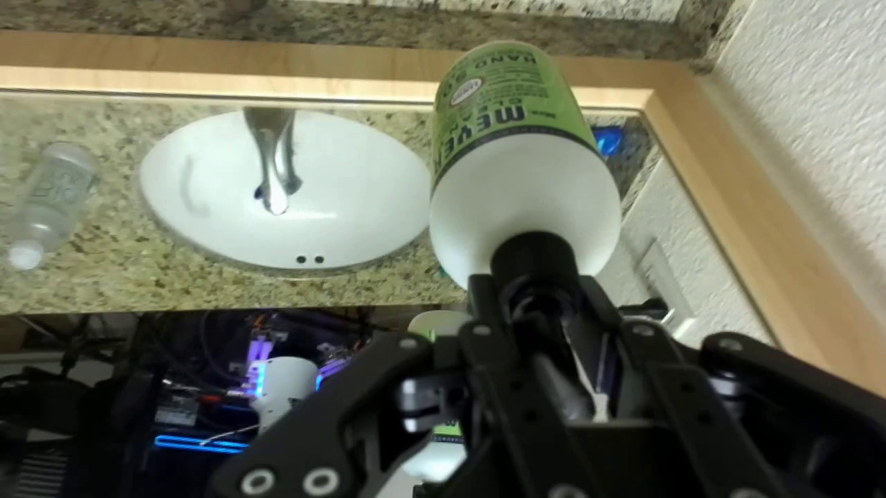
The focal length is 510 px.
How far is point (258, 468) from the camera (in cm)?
8.2
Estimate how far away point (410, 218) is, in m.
0.791
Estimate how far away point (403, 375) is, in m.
0.110
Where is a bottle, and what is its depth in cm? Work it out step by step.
Position in the image: (524, 180)
Edges: (434, 169), (599, 152)
Size in the image = sqrt((599 - 434)^2 + (169 - 152)^2) = 166 px
True size ≈ 5.9 cm
Distance = focal length * true size / size in the image = 510 * 5.9 / 166 = 18.1 cm
